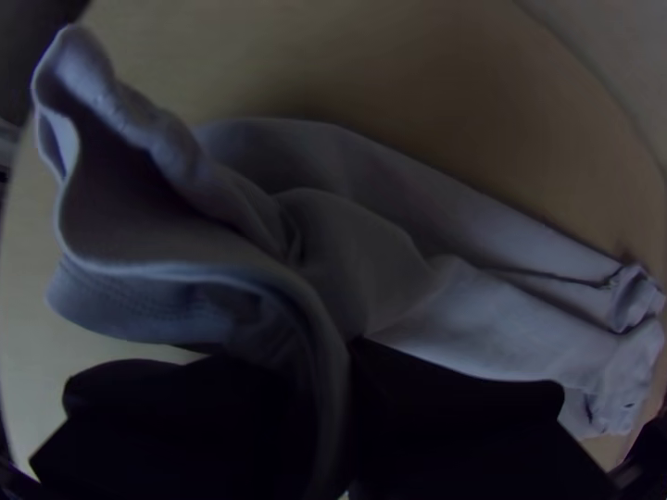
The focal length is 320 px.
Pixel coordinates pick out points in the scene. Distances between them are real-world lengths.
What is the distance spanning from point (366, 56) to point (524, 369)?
0.22 m

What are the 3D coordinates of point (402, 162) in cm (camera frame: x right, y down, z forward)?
(3.4, -4.3, 15.0)

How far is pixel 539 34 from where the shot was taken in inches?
8.23

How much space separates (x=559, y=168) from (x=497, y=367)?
0.537ft

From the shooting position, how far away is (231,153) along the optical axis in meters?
0.13

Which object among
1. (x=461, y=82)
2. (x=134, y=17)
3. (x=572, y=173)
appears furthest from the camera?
(x=572, y=173)

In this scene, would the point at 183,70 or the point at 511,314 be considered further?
the point at 511,314

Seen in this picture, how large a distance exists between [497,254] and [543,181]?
86 millimetres

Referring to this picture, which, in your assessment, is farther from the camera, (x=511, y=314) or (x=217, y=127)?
(x=511, y=314)

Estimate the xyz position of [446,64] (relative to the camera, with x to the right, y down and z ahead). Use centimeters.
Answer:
(7.4, -11.9, 17.1)

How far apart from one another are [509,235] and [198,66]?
19.6 cm

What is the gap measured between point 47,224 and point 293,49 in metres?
0.16

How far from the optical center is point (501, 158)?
18.4cm

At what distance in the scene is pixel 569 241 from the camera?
0.20 m

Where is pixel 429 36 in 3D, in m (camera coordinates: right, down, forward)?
(0.064, -0.139, 0.168)

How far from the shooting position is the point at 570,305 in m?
0.19

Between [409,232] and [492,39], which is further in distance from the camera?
[492,39]

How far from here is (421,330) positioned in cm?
15.3

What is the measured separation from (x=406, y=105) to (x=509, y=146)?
8.4cm

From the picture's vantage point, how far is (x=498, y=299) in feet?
0.55

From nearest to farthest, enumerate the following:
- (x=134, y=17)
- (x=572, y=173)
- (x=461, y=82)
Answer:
1. (x=134, y=17)
2. (x=461, y=82)
3. (x=572, y=173)

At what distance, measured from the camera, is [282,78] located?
144 mm

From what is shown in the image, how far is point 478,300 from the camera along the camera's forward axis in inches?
6.40
